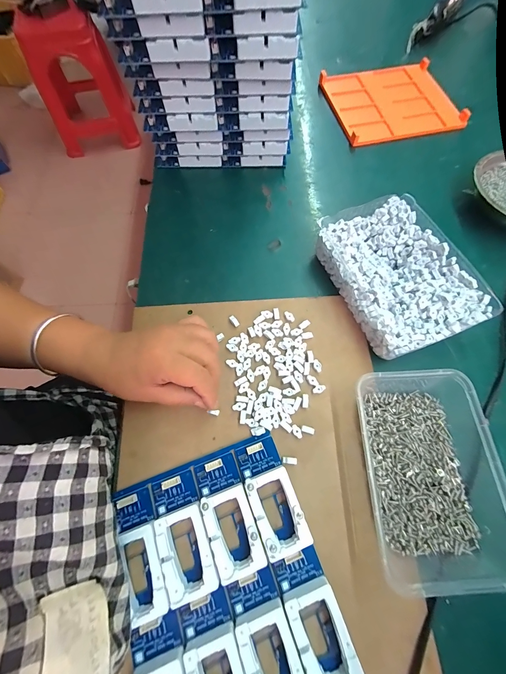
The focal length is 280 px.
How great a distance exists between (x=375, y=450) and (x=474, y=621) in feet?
0.50

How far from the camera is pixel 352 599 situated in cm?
23.4

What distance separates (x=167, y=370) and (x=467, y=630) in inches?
13.00

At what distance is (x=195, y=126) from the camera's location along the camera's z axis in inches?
14.13

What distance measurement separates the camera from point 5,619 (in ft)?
0.45

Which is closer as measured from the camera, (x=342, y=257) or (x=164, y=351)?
(x=164, y=351)

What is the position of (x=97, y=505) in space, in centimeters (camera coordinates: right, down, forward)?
(-10.4, 11.3, 18.7)

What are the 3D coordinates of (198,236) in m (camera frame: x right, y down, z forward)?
(-0.071, -0.132, 0.368)

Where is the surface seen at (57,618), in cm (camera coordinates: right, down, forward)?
(-10.8, 15.5, 15.4)

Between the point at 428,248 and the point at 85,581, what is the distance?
0.43 meters

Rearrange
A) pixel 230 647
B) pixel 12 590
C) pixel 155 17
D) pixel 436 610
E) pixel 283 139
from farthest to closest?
pixel 283 139, pixel 155 17, pixel 436 610, pixel 230 647, pixel 12 590

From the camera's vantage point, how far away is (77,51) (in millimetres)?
1259

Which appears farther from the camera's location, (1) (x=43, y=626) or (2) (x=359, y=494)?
(2) (x=359, y=494)

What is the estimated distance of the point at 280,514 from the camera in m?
0.25

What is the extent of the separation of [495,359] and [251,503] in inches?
11.69

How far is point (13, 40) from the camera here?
173.2cm

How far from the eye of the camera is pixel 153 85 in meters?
0.32

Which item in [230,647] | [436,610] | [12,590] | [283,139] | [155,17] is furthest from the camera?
[283,139]

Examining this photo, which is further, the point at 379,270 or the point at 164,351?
the point at 379,270

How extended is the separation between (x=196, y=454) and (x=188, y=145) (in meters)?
0.40

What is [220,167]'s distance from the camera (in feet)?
1.36

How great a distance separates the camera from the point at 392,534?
0.24m

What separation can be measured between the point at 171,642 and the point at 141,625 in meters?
0.03
